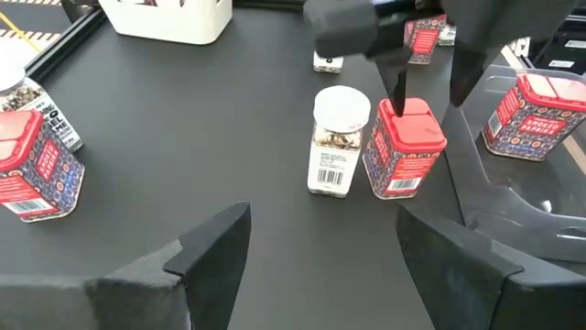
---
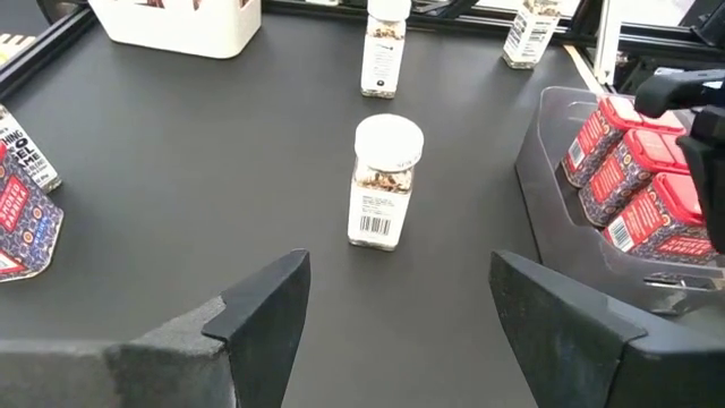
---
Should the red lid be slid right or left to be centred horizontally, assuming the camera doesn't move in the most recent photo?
Left
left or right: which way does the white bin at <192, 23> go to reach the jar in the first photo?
Right
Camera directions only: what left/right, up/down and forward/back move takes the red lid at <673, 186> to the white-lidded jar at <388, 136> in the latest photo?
8.3 inches left, 1.2 inches up and 0.9 inches back
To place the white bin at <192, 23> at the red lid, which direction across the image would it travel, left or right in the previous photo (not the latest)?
Left
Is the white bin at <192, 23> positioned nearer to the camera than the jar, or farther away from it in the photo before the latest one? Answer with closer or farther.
Farther
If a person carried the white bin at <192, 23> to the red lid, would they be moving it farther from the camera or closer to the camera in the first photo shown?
Closer
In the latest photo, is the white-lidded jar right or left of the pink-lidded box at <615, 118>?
Left
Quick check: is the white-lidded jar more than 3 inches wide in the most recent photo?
No
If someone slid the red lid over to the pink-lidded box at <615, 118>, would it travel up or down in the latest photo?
Up
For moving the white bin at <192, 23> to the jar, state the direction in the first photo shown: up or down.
Down
